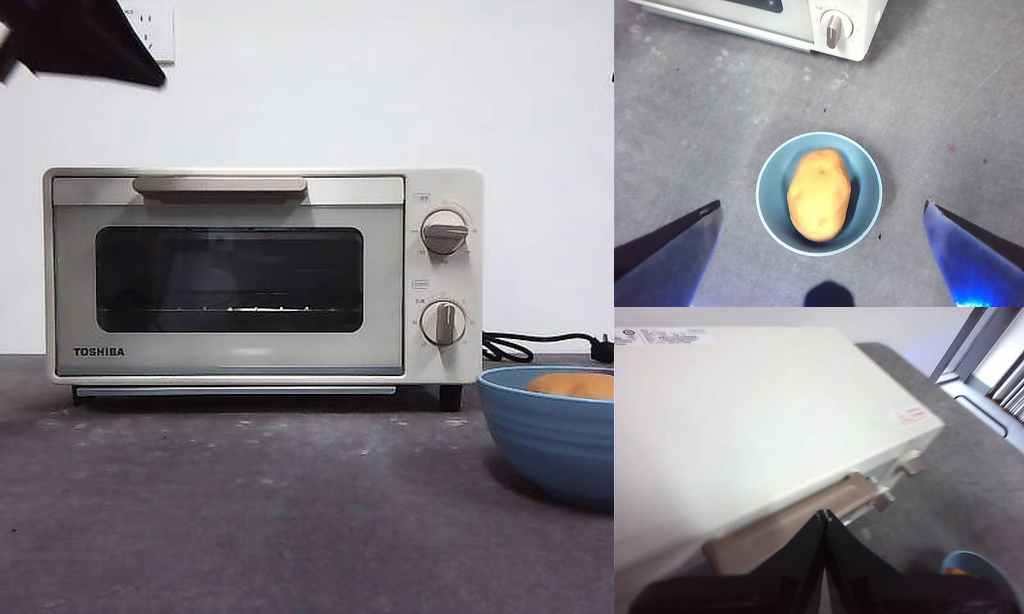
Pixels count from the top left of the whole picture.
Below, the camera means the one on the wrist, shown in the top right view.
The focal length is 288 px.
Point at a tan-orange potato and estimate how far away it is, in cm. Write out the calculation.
Location: (820, 194)
Edges: (807, 239), (829, 149)
Size in the image = √((829 - 807)² + (239 - 149)²) = 93 px
True size ≈ 8.9 cm
Depth = focal length × true size / size in the image = 288 × 8.9 / 93 = 27.6 cm
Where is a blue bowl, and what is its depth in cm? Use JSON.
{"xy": [770, 192], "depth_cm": 27.8}
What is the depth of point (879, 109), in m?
0.350
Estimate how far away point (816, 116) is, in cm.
35.3
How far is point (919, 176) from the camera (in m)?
0.321
